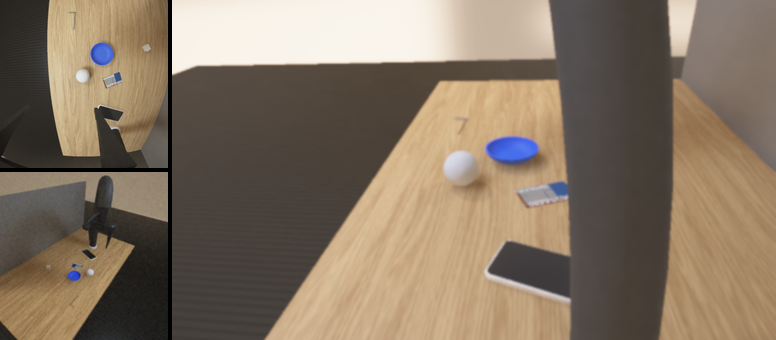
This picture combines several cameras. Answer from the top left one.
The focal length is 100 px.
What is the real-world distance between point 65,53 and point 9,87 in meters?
1.68

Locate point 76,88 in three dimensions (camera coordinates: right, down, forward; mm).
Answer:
(-35, 22, 455)

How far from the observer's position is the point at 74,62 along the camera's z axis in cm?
41.8

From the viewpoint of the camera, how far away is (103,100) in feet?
1.55

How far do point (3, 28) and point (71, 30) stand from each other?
5.582 feet

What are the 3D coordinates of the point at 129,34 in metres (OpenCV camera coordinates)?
(0.204, -0.223, 0.375)

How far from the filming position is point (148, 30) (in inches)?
14.27

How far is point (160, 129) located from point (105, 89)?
1.610 feet

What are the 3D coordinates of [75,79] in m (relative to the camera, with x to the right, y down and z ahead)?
(-0.038, -0.021, 0.441)

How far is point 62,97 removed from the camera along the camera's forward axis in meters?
0.47

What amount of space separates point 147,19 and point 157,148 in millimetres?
784

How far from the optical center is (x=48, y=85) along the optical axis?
143.4 cm

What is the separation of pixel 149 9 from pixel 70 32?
0.43 meters

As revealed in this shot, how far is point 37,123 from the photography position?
1675mm

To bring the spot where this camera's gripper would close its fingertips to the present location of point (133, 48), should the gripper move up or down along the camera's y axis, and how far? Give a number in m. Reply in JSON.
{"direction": "up", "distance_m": 0.199}

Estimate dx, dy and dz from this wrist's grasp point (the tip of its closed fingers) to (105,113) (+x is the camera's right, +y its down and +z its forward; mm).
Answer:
(147, 117, 342)

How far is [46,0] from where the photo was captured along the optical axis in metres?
1.02

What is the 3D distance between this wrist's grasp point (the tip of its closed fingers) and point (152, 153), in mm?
791

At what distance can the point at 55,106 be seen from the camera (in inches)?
19.11

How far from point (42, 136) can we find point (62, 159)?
986 mm

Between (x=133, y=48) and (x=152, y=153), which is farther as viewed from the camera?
(x=152, y=153)

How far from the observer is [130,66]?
16.55 inches
